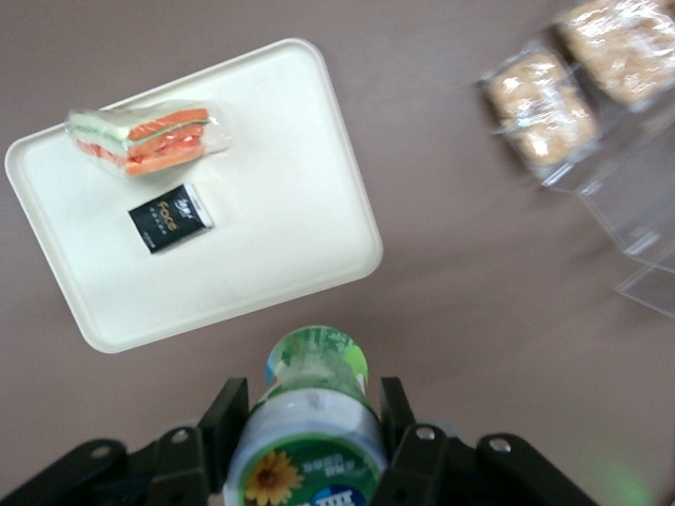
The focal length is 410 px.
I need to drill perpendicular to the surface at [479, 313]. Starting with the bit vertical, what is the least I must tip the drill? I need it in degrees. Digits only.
0
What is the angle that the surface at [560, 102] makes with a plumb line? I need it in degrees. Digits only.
81
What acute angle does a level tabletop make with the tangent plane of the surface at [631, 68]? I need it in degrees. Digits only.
18
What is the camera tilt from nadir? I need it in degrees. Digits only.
11
